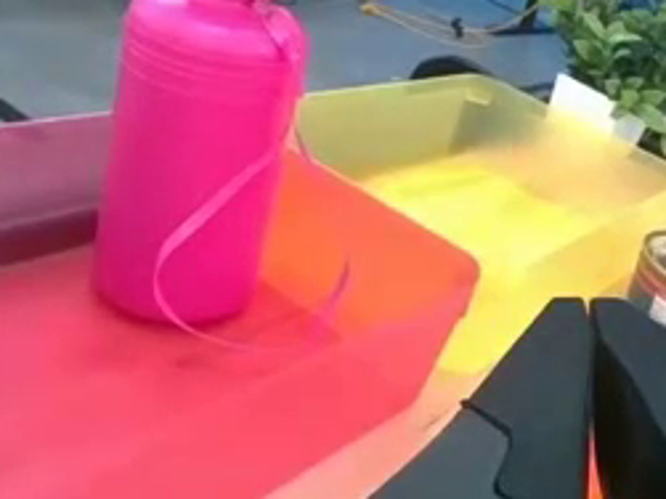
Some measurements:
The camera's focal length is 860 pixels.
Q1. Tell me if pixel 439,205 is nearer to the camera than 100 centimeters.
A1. Yes

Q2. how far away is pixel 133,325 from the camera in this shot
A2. 40.2 centimeters or so.

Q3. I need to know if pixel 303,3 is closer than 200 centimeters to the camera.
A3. No

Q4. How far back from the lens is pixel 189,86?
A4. 34.6 centimeters, roughly.

